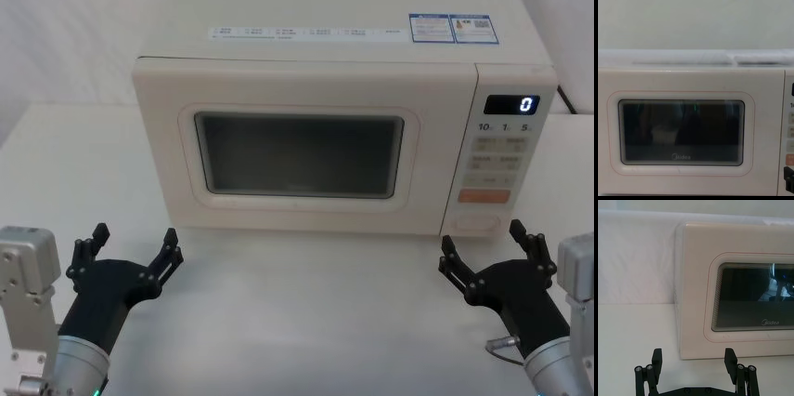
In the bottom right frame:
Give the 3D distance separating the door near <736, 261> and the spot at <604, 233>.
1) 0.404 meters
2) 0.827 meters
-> 1
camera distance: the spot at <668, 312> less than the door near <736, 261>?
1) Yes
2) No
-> 2
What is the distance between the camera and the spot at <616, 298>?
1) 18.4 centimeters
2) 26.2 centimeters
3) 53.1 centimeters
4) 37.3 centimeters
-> 3
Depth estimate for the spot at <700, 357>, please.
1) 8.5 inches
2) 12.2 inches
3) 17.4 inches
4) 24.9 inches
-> 2
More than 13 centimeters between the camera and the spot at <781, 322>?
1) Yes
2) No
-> 1
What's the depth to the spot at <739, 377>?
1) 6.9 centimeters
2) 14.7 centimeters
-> 2
